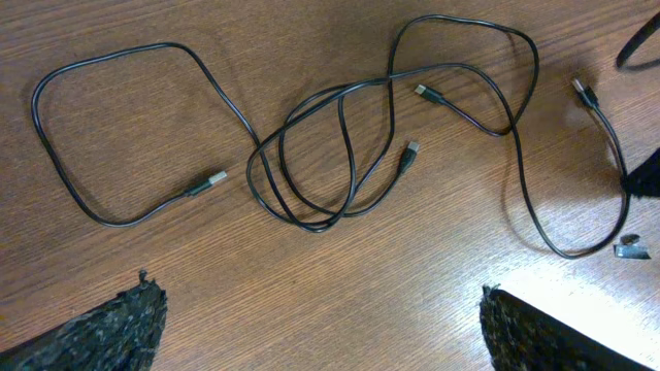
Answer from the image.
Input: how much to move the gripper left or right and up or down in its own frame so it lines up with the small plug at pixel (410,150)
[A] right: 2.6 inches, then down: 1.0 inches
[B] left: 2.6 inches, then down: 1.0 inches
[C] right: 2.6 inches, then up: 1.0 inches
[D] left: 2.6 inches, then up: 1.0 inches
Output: A
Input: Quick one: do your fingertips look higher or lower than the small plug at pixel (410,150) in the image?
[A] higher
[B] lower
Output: B
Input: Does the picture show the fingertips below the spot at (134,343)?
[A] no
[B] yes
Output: A
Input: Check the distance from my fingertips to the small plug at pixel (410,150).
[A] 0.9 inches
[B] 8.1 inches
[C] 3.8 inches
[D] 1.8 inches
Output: B
